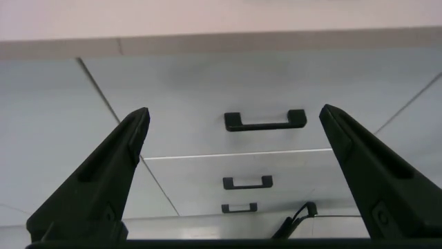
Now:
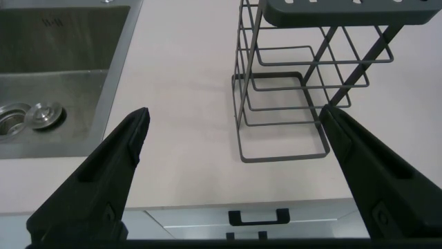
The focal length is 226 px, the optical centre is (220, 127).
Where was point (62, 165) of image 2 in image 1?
out of view
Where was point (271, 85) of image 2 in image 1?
out of view
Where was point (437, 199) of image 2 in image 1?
on the gripper
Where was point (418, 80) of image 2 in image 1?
out of view
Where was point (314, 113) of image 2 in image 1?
out of view
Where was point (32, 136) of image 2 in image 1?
out of view
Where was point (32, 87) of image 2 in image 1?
out of view
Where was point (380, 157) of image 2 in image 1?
on the gripper
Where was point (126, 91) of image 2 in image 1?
out of view
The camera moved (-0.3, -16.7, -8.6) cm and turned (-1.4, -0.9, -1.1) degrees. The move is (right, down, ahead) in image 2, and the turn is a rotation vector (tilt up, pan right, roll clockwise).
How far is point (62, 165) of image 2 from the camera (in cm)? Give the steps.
Same point in image 1: out of view, so can't triangulate
Depth ≈ 29.8 cm
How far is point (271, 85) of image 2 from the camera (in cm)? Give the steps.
Same point in image 1: out of view, so can't triangulate
Depth ≈ 37.9 cm
